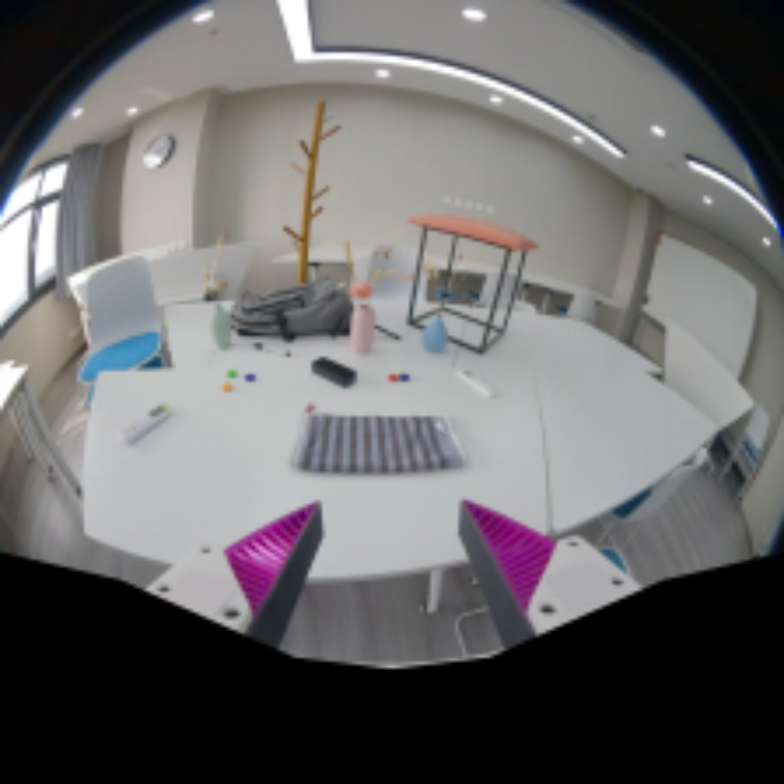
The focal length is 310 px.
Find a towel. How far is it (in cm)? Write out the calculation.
Location: (372, 442)
Edges: (299, 444), (456, 444)
Apparent span = 456 - 299 = 157 px
Actual span ≈ 34.9 cm
Depth = focal length × actual span / apparent span = 310 × 34.9 / 157 = 68.9 cm
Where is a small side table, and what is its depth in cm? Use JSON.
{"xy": [474, 229], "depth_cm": 88.5}
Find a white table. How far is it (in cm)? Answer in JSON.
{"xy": [596, 421], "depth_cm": 84.3}
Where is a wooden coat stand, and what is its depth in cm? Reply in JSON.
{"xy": [313, 183], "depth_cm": 121.8}
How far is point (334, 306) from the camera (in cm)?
103.3
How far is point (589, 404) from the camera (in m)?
0.935
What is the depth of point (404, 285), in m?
2.001
